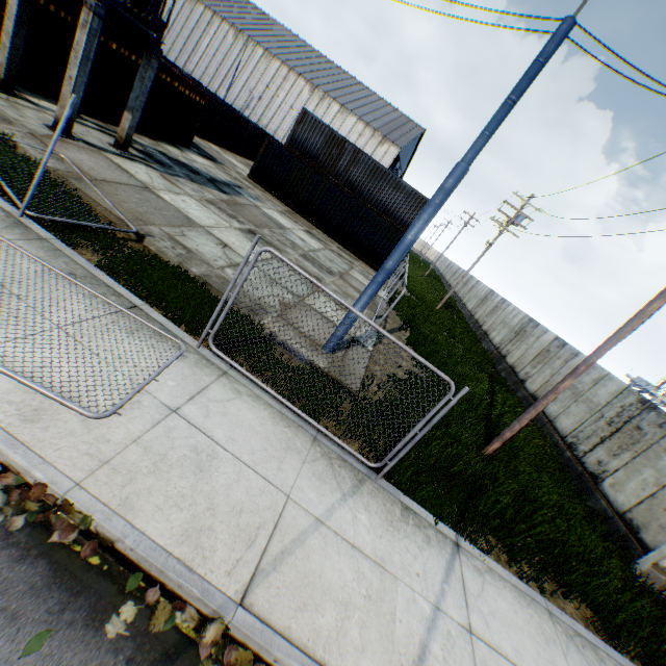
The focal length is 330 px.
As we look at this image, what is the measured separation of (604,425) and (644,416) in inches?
50.1

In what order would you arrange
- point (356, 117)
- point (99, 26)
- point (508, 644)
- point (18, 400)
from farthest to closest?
1. point (356, 117)
2. point (99, 26)
3. point (508, 644)
4. point (18, 400)

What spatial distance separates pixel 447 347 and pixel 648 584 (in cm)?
961

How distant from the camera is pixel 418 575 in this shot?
455cm

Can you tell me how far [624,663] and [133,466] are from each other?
331 inches

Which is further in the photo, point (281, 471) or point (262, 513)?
point (281, 471)

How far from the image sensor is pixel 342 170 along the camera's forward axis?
24.6 meters

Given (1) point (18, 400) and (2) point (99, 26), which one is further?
(2) point (99, 26)

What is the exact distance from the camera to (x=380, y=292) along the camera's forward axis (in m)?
18.5

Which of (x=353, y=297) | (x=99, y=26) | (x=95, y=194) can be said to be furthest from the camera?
(x=353, y=297)

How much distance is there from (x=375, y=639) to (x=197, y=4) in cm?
6730

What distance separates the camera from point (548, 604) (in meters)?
5.67

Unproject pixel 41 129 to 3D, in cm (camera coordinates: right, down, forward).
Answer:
(-805, -561, 919)

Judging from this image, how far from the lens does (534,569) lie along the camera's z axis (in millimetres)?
6309

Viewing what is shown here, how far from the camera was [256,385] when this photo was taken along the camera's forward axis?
578 centimetres

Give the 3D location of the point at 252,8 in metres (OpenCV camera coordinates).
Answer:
(-12.85, -51.65, 53.06)

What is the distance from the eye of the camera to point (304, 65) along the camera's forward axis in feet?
159

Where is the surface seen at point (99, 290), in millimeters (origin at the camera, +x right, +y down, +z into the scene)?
(-3771, -680, 5375)

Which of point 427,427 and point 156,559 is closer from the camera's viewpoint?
point 156,559

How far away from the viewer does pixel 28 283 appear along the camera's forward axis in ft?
15.2

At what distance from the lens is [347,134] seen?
45.9 m

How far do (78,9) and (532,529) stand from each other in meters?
19.9

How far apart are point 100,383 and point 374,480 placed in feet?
14.0
